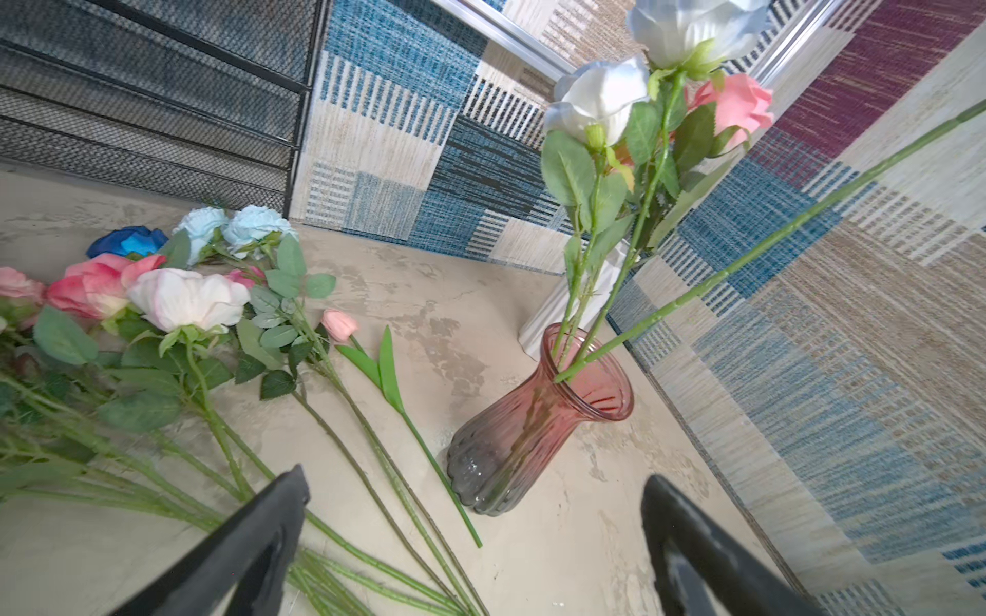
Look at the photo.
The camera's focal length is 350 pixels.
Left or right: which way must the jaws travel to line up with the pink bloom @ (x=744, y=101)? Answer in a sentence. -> In this image, the pink bloom @ (x=744, y=101) sits on the gripper's right.
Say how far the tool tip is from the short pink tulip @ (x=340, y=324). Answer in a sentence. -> The straight-line distance between the gripper tips and the short pink tulip @ (x=340, y=324) is 15.5 inches.
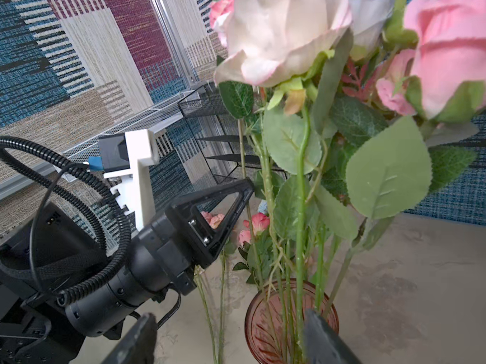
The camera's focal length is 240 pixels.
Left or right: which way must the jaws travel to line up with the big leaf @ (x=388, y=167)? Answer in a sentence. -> In this image, the big leaf @ (x=388, y=167) sits on the gripper's right.
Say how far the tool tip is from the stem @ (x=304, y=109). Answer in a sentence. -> The straight-line distance between the gripper tips and the stem @ (x=304, y=109) is 5.1 inches.
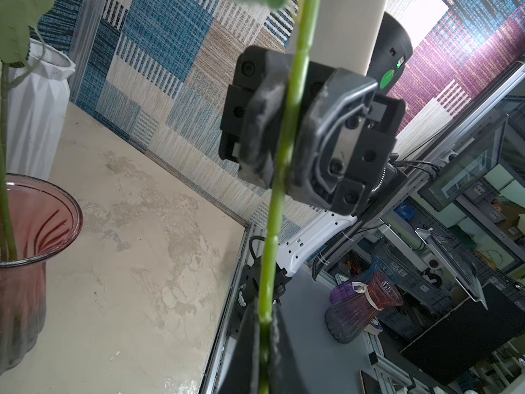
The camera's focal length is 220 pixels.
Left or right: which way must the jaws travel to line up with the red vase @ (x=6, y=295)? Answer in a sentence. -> In this image, the red vase @ (x=6, y=295) sits on the gripper's left.
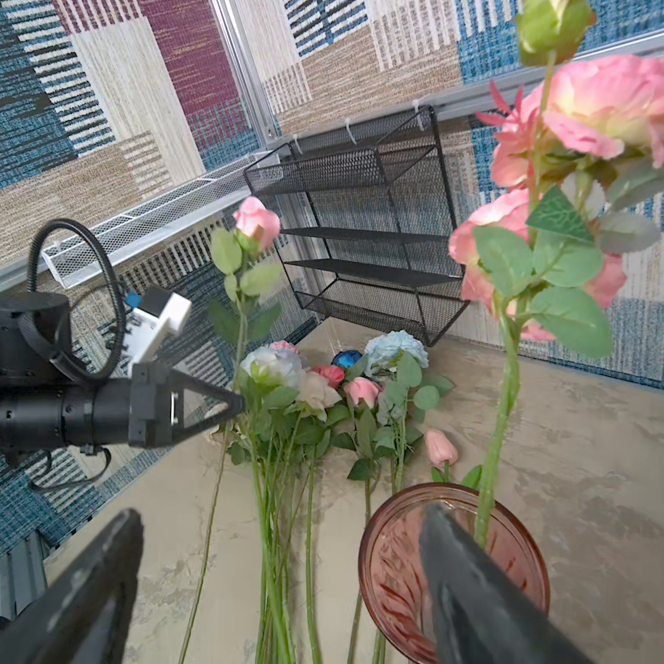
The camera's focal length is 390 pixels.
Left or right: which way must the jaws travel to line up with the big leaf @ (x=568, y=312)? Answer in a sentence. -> In this image, the big leaf @ (x=568, y=312) sits on the gripper's right.
